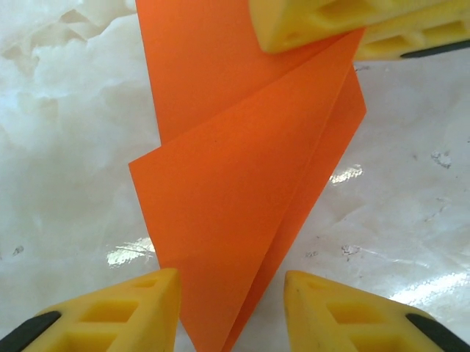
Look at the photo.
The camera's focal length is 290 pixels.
How much must you move, and which ways, to put your fingers on the thin bright orange paper sheet at (216,204)? Give it in millimeters.
6 millimeters to the left; 20 millimeters up; 17 millimeters forward

